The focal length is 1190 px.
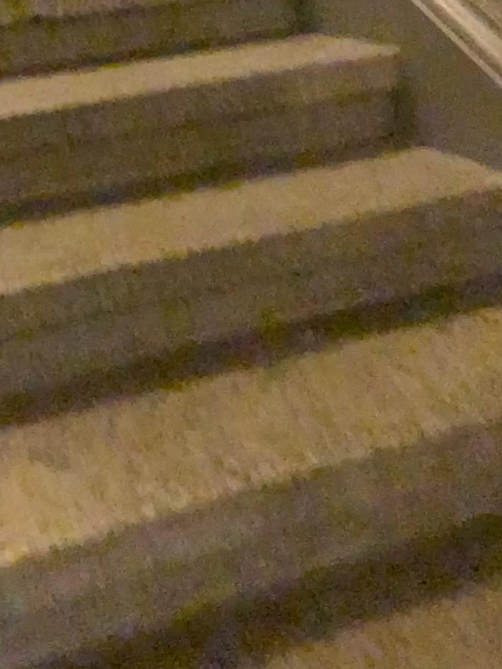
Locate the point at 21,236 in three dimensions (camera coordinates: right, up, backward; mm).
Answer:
(-301, 129, -1532)

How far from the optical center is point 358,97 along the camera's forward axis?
198 cm

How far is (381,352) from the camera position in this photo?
1.53 meters

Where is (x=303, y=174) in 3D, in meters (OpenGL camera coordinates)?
(0.08, 0.24, -1.76)

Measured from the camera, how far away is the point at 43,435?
140cm

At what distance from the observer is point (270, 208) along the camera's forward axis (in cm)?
163

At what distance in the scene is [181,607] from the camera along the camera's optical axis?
1.30 meters

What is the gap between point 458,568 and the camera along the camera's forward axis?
4.65ft

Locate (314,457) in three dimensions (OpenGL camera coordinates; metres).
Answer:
(0.07, -0.14, -1.35)

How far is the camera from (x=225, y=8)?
2.20 meters

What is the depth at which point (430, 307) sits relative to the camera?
169 centimetres

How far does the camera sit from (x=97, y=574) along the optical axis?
125 centimetres

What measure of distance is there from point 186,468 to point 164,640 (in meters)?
0.18
